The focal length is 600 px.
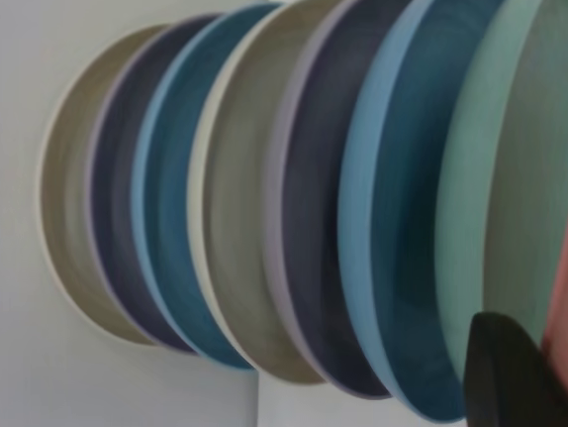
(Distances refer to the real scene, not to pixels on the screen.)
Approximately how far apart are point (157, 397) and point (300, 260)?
0.848 ft

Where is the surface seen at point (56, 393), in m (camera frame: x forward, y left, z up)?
(0.390, 0.143, -0.114)

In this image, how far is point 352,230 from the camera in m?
0.20

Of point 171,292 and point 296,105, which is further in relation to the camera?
point 171,292

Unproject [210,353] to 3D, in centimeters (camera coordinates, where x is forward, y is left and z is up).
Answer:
(28.9, 3.5, -6.6)

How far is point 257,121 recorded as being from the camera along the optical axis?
26.1 centimetres

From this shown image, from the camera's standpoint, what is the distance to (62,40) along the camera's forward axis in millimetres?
364

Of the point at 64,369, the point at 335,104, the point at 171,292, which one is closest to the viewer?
the point at 335,104

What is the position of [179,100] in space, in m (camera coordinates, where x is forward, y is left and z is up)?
(0.273, 0.046, 0.050)

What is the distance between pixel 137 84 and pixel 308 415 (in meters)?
0.28

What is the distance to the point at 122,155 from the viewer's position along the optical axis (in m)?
0.30

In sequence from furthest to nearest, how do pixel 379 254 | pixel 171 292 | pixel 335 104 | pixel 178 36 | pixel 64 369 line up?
1. pixel 64 369
2. pixel 178 36
3. pixel 171 292
4. pixel 335 104
5. pixel 379 254

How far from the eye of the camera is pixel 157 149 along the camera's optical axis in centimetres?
26.7

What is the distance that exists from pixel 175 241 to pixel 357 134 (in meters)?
0.11

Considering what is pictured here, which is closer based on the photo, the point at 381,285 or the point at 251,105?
the point at 381,285

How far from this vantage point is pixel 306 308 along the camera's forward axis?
0.23 metres

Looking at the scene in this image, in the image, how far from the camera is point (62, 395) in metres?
0.39

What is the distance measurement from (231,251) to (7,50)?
191 mm

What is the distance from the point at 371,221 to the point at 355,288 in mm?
26

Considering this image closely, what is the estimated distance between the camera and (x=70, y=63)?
1.210ft

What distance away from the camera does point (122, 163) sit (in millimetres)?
301

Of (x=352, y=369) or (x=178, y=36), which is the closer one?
(x=352, y=369)

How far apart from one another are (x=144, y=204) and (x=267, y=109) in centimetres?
6.7
